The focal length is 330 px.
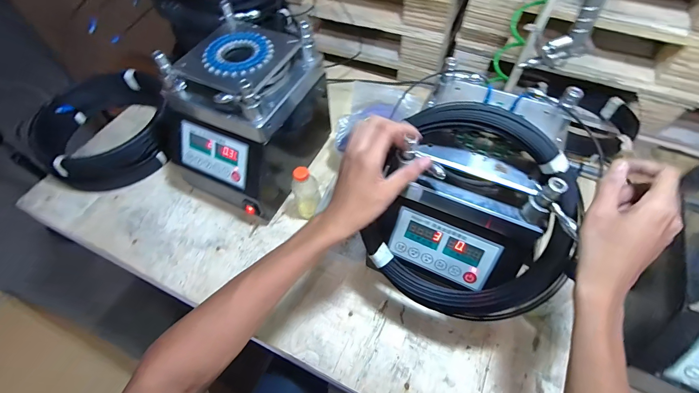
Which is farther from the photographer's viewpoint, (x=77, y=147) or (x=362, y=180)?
(x=77, y=147)

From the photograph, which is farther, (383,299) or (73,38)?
(73,38)

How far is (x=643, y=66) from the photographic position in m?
0.813

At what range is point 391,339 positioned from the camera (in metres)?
0.569

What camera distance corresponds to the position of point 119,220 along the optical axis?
725mm

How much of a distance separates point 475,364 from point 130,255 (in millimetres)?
694

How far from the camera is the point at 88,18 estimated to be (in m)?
1.055

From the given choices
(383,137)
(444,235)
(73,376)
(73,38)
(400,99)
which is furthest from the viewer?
(73,376)

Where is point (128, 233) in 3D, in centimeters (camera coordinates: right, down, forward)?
(-46.6, 7.9, 69.3)

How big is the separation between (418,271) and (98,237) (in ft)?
2.195

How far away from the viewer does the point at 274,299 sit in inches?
15.08

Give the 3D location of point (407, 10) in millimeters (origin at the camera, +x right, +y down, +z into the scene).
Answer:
(160, -514, 908)

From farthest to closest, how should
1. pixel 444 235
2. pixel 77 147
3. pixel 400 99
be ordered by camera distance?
pixel 77 147, pixel 400 99, pixel 444 235

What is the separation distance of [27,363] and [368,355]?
1.351 m

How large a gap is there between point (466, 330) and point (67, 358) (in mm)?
1504

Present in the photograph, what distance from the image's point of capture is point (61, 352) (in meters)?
1.236

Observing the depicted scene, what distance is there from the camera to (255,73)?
54.4 centimetres

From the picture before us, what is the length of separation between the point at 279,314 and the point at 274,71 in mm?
432

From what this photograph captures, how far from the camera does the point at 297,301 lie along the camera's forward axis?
1.990 feet

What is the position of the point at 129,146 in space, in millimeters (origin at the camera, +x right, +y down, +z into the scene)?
(-479, -109, 713)

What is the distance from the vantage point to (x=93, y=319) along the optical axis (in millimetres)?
1368

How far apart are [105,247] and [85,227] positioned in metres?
0.086

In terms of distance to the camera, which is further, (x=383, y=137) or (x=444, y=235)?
(x=444, y=235)
